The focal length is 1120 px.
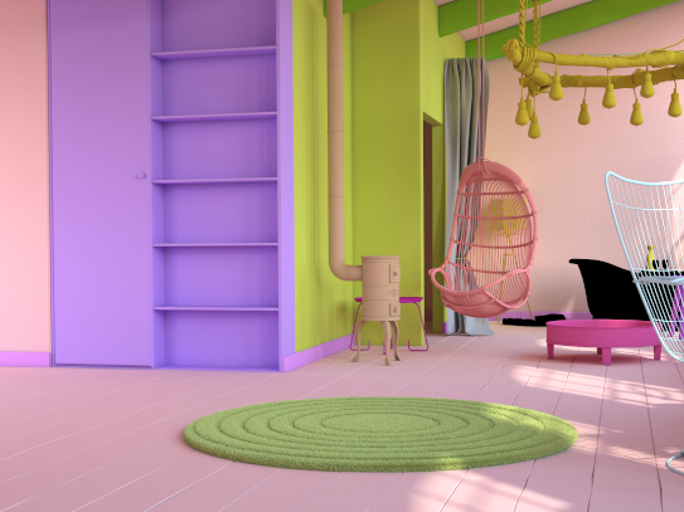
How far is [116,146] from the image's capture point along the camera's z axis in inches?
326

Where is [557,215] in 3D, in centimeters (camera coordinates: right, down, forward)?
(247, -46, 1290)

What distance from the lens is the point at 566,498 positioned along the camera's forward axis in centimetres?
408

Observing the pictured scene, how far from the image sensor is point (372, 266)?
8528 millimetres

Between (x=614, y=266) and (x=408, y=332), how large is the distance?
327cm

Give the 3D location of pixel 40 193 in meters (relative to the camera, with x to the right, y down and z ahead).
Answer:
(-2.29, -0.48, 8.46)

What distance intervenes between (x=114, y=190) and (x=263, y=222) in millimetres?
1144

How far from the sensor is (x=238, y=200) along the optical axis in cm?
832

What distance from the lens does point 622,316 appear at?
37.8ft

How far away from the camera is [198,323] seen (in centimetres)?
841

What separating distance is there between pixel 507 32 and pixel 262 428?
8.54 metres

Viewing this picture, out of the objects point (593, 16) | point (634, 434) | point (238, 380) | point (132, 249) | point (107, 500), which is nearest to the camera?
point (107, 500)

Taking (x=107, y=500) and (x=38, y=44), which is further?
(x=38, y=44)

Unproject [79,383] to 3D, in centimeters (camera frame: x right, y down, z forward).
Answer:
(-177, 86, 748)

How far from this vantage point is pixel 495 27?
1260 centimetres

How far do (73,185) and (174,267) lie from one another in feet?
3.19

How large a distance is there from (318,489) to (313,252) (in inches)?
184

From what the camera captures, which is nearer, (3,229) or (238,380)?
(238,380)

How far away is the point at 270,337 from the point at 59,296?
5.38 feet

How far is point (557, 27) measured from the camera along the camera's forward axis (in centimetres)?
1269

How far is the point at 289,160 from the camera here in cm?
819

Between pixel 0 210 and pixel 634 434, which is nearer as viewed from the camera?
pixel 634 434

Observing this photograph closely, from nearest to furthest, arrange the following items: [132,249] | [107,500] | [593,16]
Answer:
[107,500], [132,249], [593,16]
